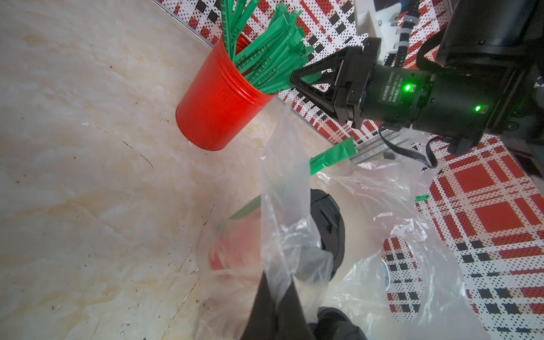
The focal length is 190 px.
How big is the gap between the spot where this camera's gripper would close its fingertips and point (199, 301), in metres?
0.210

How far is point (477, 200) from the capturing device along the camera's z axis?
0.563 metres

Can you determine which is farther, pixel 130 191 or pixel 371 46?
pixel 130 191

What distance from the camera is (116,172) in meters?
0.238

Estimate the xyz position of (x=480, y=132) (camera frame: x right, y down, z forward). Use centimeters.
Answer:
(18.6, -3.0, 17.3)

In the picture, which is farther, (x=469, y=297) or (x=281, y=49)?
(x=469, y=297)

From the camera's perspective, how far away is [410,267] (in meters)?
0.626

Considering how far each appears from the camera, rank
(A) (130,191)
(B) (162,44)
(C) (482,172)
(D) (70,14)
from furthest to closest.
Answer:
1. (C) (482,172)
2. (B) (162,44)
3. (D) (70,14)
4. (A) (130,191)

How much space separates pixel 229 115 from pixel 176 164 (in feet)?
0.358

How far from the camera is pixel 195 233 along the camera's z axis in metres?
0.274

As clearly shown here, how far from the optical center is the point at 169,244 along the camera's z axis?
0.247 m

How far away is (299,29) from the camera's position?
28.5 cm

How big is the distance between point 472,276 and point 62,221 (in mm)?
855

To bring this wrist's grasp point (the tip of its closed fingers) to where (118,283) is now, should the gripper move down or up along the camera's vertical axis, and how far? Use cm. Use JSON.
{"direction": "down", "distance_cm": 6.3}

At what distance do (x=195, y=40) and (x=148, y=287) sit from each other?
0.460 m

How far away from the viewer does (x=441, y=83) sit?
0.180 meters

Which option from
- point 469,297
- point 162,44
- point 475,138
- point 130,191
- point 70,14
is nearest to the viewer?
point 475,138

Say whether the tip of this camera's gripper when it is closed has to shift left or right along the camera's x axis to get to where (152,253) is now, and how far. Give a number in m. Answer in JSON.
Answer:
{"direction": "left", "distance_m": 0.148}

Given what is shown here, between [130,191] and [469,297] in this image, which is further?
[469,297]

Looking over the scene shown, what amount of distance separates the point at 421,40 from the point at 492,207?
18.90 inches

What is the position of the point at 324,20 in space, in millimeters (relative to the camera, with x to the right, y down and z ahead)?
(125, -349, 482)

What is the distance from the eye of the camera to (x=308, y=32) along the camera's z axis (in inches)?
19.88

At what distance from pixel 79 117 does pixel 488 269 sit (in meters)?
0.906

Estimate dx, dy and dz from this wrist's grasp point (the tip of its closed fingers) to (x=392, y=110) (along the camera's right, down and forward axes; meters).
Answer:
(0.123, -0.107, 0.105)

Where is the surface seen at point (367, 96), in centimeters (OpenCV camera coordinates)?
(10.0, -7.3, 20.8)

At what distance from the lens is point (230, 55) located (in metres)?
0.259

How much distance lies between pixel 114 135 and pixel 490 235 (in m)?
0.873
